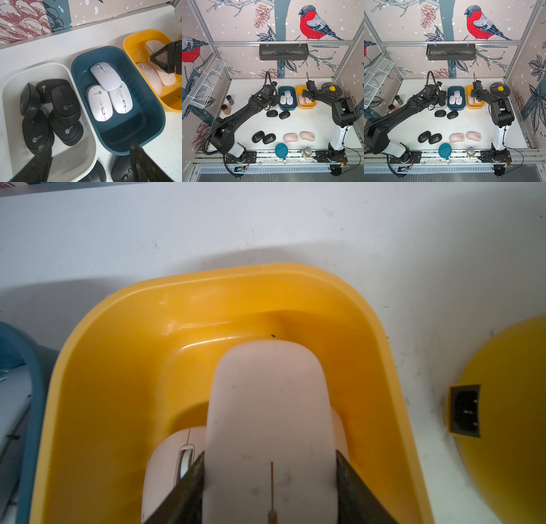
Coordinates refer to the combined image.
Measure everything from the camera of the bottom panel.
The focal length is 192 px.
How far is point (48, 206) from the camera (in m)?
0.200
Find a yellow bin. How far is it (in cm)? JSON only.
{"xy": [117, 360], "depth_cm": 11.5}
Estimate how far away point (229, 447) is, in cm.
8.1
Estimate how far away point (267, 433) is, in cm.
8.3
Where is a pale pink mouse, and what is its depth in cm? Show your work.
Position in the image: (266, 419)
Endpoints: (205, 432), (334, 432)
Size in pixels = 334 - 205 = 129 px
Actual size ~ 5.6 cm
Distance from the camera = focal length * actual size / size in pixels = 192 * 5.6 / 129 = 8.3 cm
